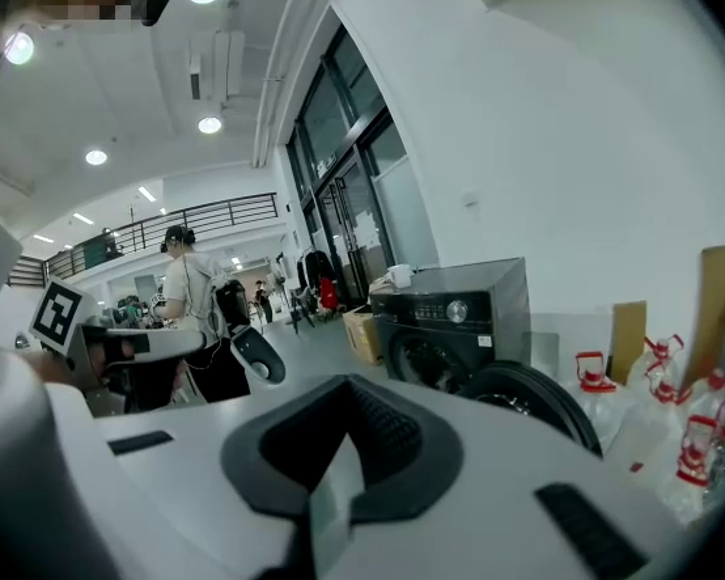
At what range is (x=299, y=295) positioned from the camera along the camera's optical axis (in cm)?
390.2

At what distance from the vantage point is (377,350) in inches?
71.95

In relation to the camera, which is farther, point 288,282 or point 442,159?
point 288,282

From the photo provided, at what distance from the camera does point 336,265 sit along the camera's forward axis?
3.819 meters

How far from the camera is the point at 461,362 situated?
0.632 meters

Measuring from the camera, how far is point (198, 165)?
3753mm

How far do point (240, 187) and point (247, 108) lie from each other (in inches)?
87.97

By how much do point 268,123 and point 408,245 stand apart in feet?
14.702

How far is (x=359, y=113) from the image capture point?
2.190 m

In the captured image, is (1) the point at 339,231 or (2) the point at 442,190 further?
(1) the point at 339,231

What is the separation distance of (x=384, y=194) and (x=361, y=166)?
20.01 inches

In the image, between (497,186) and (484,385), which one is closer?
(484,385)

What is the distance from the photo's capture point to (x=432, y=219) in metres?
1.508

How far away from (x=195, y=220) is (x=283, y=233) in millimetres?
2448

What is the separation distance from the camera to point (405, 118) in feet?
4.303

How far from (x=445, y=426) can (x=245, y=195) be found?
20.618ft

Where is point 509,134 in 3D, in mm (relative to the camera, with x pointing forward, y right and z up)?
(819, 893, 895)

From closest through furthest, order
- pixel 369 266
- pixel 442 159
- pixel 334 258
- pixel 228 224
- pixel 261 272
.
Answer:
pixel 442 159 → pixel 369 266 → pixel 334 258 → pixel 228 224 → pixel 261 272

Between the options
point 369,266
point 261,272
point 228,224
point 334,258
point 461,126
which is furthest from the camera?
point 261,272

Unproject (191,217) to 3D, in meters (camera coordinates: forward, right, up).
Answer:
(3.911, -4.491, 1.859)

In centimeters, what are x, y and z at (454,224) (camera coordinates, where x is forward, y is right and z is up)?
(136.8, 69.8, 48.2)

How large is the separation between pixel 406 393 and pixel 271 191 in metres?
6.351

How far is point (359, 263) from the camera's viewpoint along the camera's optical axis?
10.546 feet
